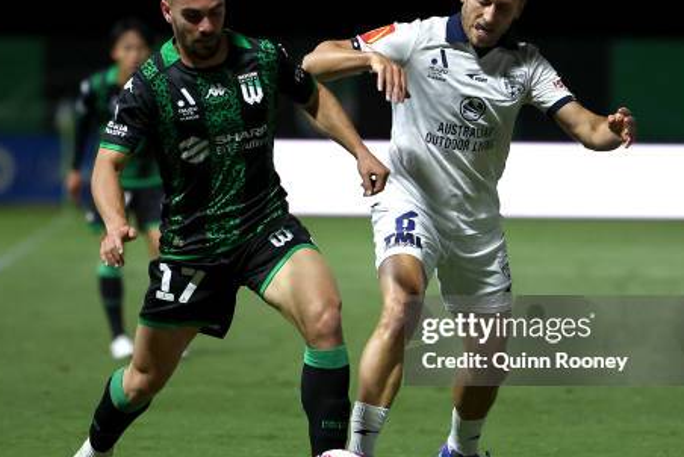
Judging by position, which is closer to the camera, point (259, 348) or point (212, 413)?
point (212, 413)

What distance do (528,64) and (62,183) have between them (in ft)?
140

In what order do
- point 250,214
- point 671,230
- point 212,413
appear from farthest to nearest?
point 671,230 → point 212,413 → point 250,214

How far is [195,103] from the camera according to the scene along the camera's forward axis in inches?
514

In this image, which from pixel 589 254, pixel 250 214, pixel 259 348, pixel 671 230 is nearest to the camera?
pixel 250 214

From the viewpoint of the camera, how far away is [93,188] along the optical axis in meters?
13.0

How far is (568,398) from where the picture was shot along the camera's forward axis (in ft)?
67.8

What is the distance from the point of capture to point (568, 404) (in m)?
20.2

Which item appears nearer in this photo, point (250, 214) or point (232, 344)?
point (250, 214)

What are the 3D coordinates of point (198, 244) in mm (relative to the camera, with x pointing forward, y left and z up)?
(13309, 537, -60)

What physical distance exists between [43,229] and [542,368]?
104 feet

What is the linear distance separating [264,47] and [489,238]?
175 centimetres

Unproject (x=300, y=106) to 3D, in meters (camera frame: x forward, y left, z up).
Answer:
(13.65, 0.16, 0.47)

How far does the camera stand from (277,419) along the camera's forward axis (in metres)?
18.7

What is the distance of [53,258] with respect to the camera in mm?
38700

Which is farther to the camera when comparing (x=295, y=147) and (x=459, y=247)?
(x=295, y=147)

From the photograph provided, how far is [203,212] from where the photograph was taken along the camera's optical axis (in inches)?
525

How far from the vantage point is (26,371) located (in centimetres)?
2235

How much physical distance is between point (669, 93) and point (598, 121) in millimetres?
44243

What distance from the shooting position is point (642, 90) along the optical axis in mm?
58474

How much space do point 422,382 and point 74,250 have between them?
24.8 meters

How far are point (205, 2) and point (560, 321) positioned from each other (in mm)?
3161

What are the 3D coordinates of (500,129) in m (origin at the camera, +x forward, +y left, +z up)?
(14.58, -0.65, 0.41)
